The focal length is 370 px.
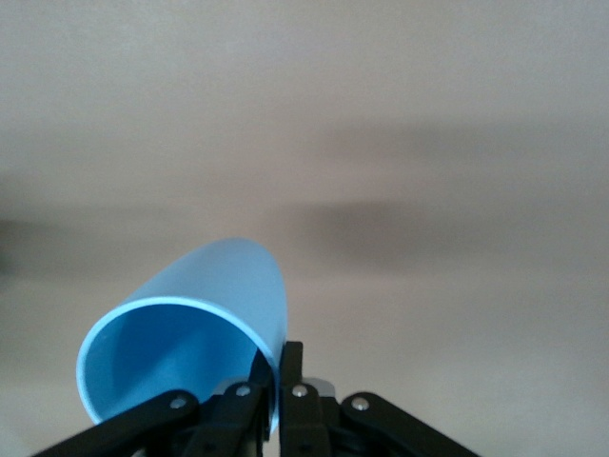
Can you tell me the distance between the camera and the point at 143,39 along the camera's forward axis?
0.313m

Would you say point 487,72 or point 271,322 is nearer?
point 271,322

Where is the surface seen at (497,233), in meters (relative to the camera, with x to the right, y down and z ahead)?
(0.201, 0.004, 0.387)

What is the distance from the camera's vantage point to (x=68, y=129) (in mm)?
343

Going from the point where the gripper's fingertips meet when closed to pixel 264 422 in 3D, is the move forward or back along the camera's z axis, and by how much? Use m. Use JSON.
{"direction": "back", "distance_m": 0.039}

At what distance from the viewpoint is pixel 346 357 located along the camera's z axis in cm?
45.8

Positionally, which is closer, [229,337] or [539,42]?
[229,337]

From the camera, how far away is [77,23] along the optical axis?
30.8 centimetres

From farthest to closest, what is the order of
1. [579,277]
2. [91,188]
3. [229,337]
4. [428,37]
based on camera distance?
[579,277], [91,188], [428,37], [229,337]

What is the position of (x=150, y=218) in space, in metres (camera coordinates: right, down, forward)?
(-0.162, -0.012, 0.381)

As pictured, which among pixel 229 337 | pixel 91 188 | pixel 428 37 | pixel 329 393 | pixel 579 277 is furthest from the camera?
pixel 579 277

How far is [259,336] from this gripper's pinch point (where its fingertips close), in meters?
0.043

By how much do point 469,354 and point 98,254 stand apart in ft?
1.483

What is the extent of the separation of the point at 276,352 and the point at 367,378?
1.233 feet

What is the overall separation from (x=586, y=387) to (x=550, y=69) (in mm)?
412

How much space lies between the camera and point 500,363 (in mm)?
462

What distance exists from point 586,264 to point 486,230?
0.126m

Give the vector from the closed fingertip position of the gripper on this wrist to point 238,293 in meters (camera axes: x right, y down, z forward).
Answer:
(-0.016, -0.035, -0.021)

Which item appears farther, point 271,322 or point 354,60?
point 354,60

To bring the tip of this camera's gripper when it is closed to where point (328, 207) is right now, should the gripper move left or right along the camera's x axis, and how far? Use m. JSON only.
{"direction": "right", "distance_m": 0.033}

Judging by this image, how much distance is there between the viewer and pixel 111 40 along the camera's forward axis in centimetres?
31.3

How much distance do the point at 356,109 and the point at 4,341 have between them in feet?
1.629

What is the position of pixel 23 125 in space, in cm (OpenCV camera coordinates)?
(-26.6, -9.8, 34.2)

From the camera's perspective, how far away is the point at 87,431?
0.097 metres

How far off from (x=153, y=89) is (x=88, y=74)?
2.25 inches

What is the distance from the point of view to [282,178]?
0.363m

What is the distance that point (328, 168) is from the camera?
359mm
